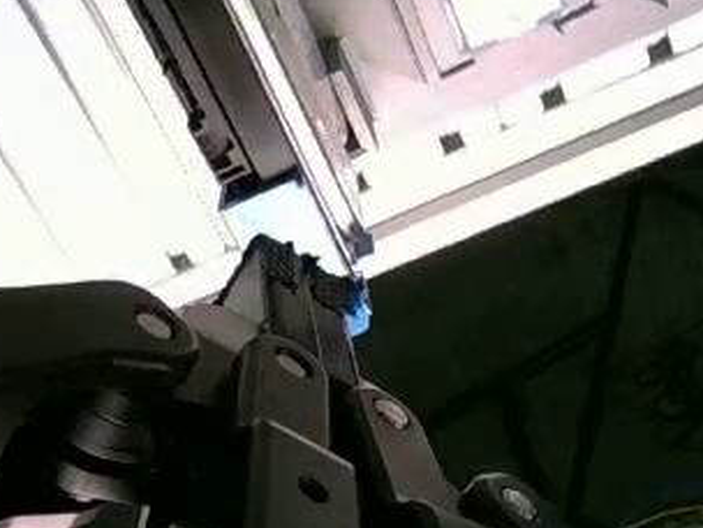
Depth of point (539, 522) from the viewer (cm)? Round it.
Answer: Depth: 12 centimeters.
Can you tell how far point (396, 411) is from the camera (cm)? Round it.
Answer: Roughly 13 centimeters from the viewpoint.
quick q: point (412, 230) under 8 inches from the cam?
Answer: no
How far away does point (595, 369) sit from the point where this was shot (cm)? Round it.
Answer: About 140 centimeters from the camera.
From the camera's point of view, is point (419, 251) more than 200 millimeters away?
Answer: yes
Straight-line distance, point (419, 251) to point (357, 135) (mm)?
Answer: Straight line: 85 millimeters.
